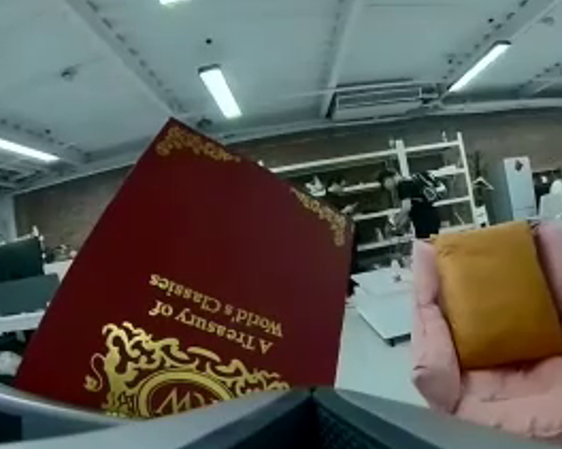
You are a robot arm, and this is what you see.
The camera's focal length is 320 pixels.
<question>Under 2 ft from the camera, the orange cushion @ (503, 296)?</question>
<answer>No</answer>
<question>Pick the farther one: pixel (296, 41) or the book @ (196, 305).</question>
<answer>Pixel (296, 41)</answer>
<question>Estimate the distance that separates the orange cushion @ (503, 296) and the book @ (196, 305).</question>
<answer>4 ft</answer>
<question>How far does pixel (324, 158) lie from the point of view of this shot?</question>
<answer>15 ft</answer>
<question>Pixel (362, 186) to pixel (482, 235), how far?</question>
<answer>11 ft</answer>
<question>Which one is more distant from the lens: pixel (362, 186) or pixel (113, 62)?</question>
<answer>Pixel (362, 186)</answer>
